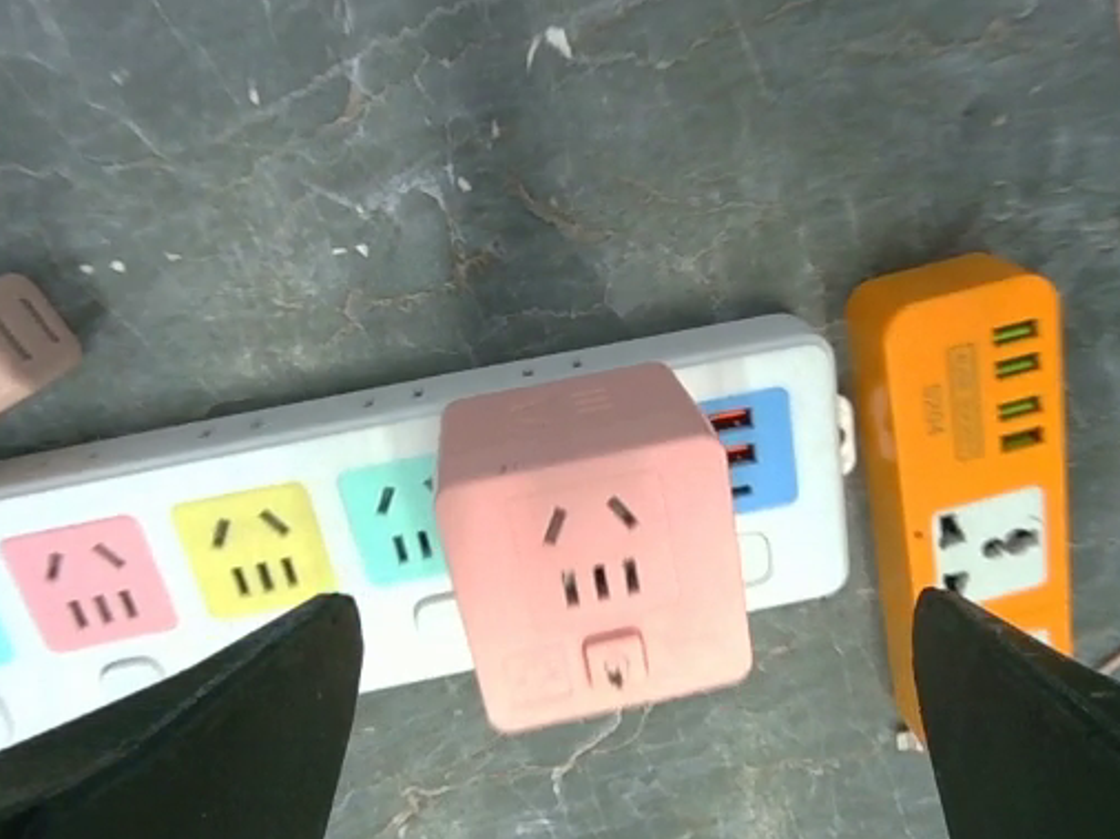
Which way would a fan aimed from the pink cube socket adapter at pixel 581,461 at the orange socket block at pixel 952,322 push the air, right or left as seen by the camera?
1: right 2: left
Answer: 1
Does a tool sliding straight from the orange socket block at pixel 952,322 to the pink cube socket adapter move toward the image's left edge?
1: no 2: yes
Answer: 2
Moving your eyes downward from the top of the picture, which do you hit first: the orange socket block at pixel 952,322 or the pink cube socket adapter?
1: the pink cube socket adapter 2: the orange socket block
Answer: 2
